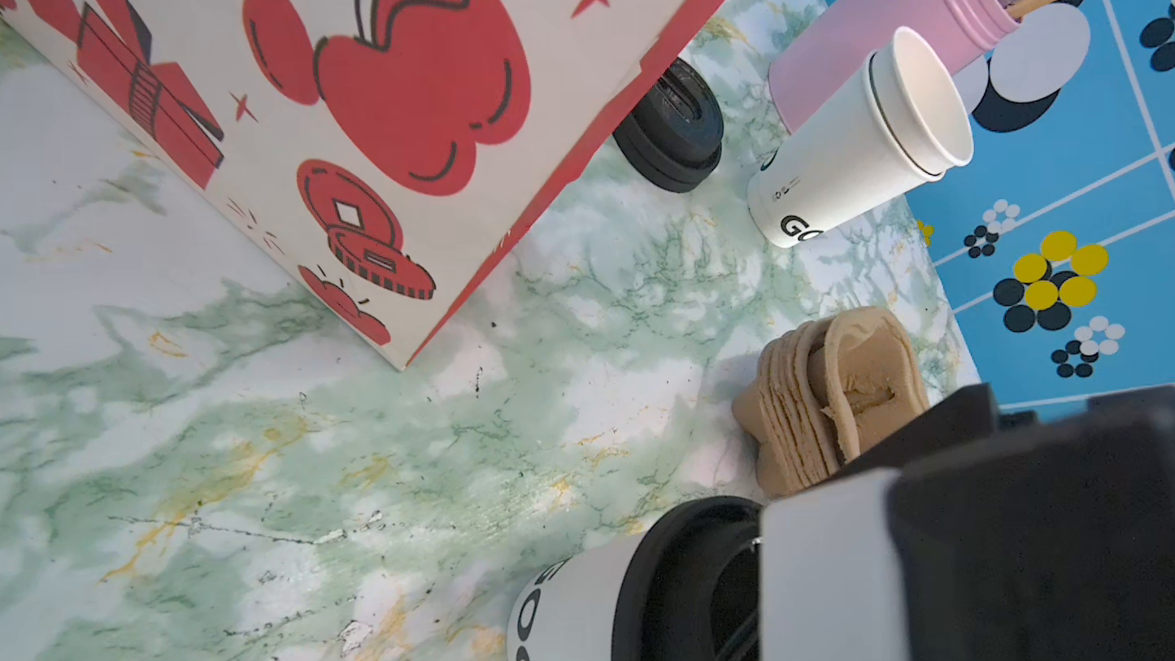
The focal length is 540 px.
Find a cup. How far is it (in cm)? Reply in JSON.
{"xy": [887, 134], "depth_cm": 32.8}
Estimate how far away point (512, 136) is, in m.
0.13
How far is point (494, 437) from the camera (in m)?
0.26
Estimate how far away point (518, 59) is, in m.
0.11
